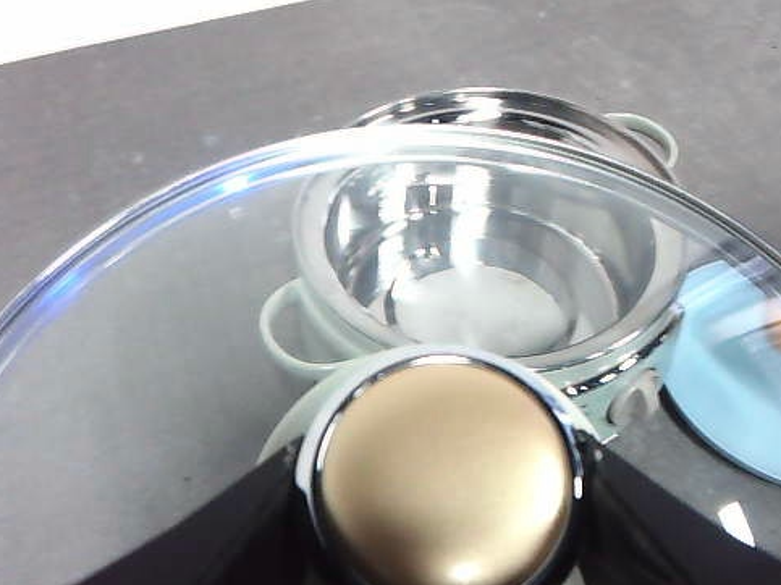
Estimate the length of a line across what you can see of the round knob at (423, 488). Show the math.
Physical size ≈ 3.6 cm
Endpoints: (320, 498), (572, 475)
Apparent size = √((572 - 320)² + (498 - 475)²) = 253 px
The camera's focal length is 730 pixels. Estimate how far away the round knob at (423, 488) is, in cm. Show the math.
Depth = focal length · physical size / apparent size = 730 · 3.6 / 253 = 10.4 cm
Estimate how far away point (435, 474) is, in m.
0.104
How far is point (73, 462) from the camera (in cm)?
47.9
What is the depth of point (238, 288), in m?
0.568
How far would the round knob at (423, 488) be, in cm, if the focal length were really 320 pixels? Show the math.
Depth = focal length · physical size / apparent size = 320 · 3.6 / 253 = 4.6 cm
